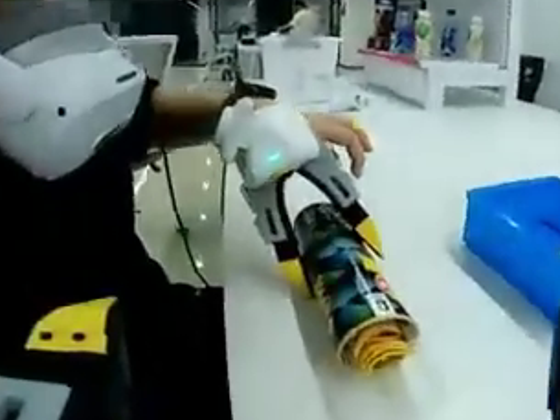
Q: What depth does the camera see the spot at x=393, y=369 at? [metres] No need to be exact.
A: The camera is 0.31 m from the spot at x=393, y=369.
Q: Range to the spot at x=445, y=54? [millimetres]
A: Estimated at 1446 mm.
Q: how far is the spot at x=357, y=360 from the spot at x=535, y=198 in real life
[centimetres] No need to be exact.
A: The distance is about 37 cm.
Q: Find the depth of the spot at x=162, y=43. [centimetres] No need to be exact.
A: About 145 cm from the camera.
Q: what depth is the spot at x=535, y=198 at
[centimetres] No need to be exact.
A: Depth: 46 cm.
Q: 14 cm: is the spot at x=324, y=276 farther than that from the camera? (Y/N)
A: Y
